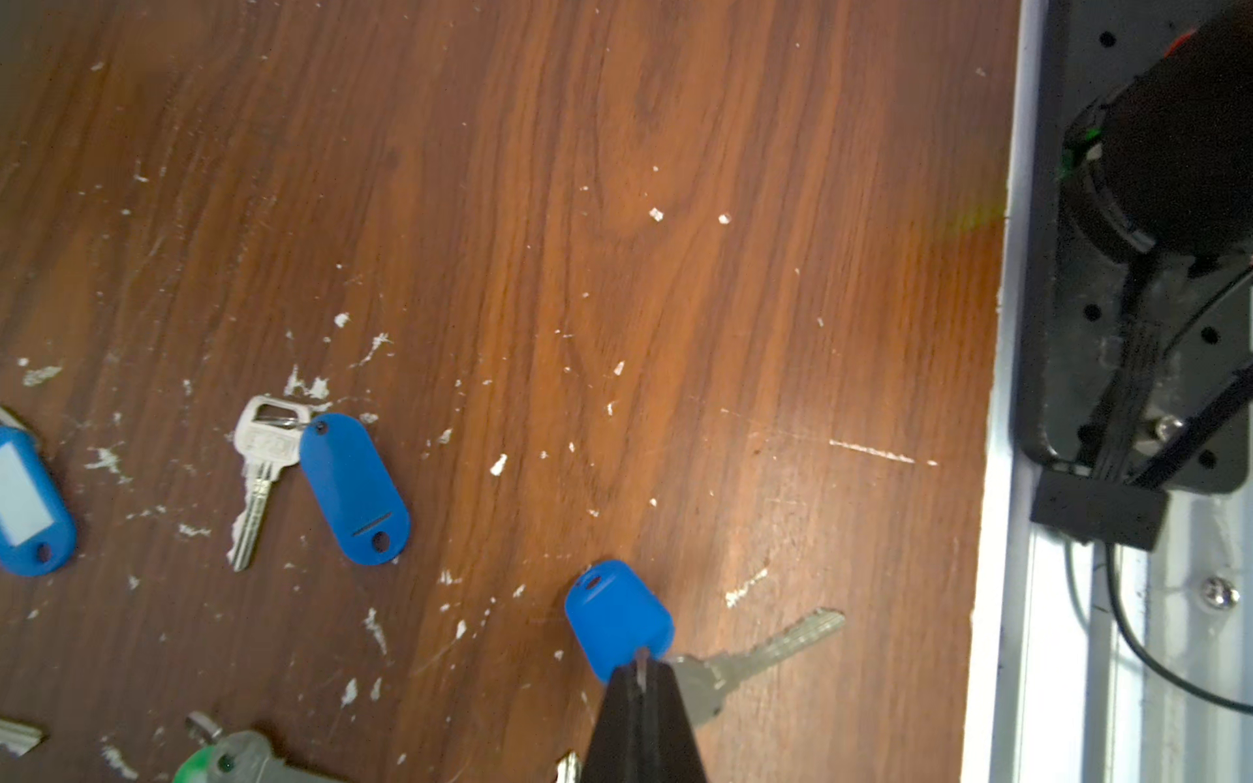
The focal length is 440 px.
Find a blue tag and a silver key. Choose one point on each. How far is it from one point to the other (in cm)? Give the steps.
Blue tag: pixel (354, 491), depth ~ 13.9 cm
Silver key: pixel (267, 436), depth ~ 14.3 cm
Difference across the image ~ 3.5 cm
Depth difference = 14.3 - 13.9 = 0.4 cm
Straight-line distance = sqrt(difference across the image**2 + depth difference**2) = sqrt(3.5**2 + 0.4**2) = 3.5 cm
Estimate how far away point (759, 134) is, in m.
0.165
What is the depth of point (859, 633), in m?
0.144
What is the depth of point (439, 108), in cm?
16.1
